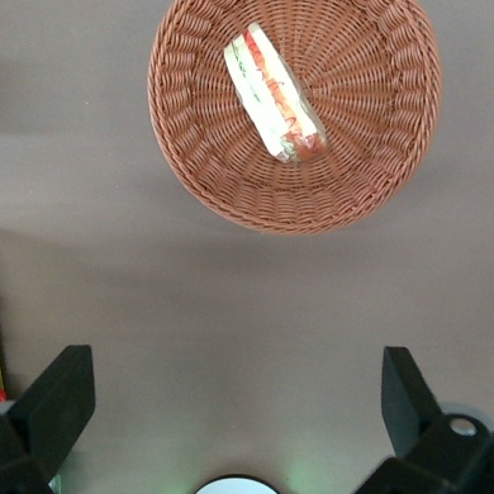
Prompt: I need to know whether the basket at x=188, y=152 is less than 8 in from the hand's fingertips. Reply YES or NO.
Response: NO.

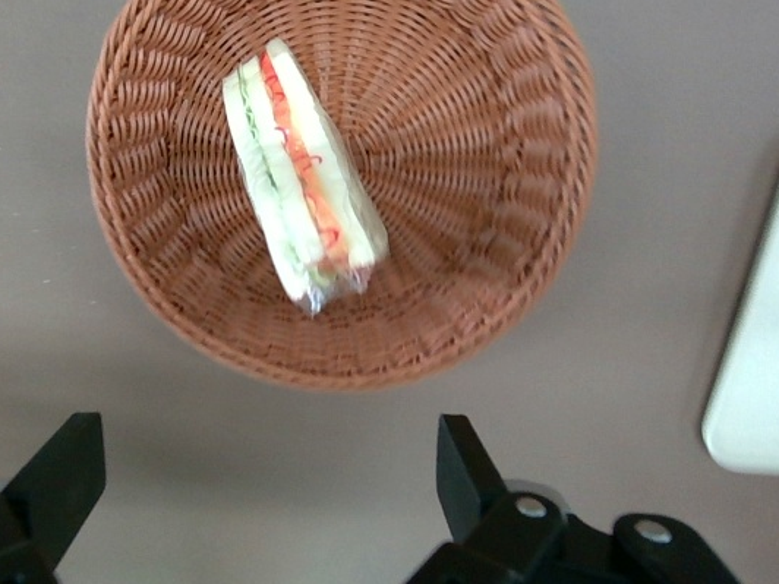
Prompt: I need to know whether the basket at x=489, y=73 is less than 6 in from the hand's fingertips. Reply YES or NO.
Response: NO.

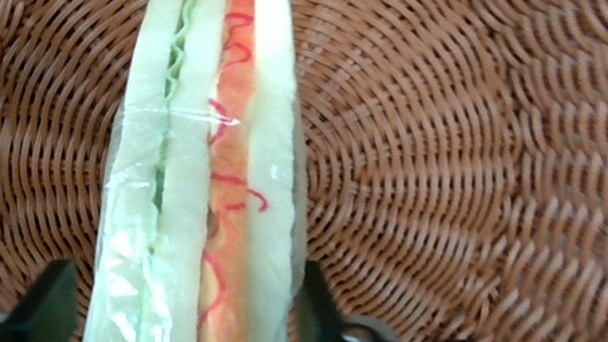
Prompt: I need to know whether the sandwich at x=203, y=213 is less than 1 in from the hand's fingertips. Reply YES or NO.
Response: NO.

